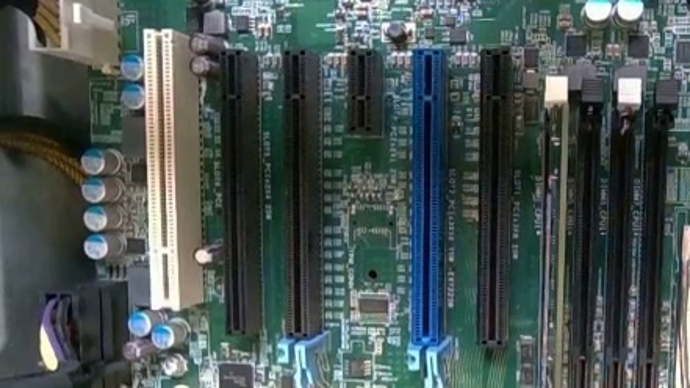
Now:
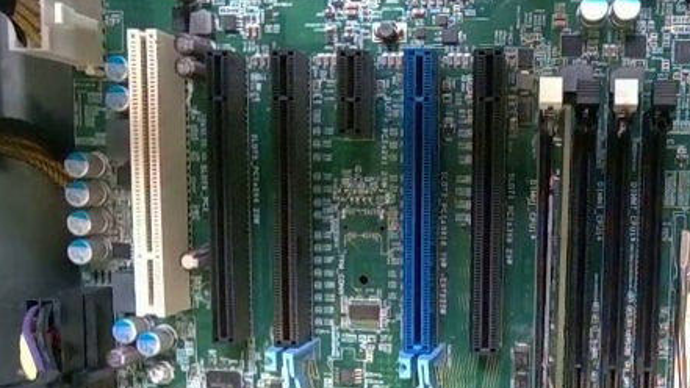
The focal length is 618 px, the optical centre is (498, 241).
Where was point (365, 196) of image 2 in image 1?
[374, 192]
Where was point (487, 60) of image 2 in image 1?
[494, 59]
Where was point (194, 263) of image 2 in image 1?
[208, 258]
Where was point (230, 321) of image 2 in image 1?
[243, 314]
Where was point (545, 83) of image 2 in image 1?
[550, 82]
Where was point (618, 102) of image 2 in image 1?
[622, 100]
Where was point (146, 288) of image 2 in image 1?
[161, 282]
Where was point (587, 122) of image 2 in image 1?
[591, 120]
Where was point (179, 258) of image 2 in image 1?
[193, 253]
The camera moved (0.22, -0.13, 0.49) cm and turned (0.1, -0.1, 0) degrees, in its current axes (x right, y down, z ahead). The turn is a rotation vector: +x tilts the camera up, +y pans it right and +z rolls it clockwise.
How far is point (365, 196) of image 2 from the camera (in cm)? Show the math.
Same point in image 1: (374, 192)
Lens distortion: small
Without the rotation = (374, 192) rotated by (-0.1, 0.1, 0) degrees = (375, 193)
Disparity in x = 375 - 365 = 10 px
Pixels from centre = 375 - 498 = -123 px
Depth = (focal length × move right - pixels from centre × move ahead) / disparity = (618 × 0.22 - (-123) × 0.49) / 10 = (135.96 - (-60.27)) / 10 = 196.23 / 10 = 19.6 cm
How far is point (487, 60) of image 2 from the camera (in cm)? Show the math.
Same point in image 1: (494, 59)
Lens distortion: small
Without the rotation = (494, 59) rotated by (-0.1, 0.1, 0) degrees = (495, 60)
Disparity in x = 495 - 487 = 8 px, too small to triangulate
Depth by eye ≈ 18.0 cm
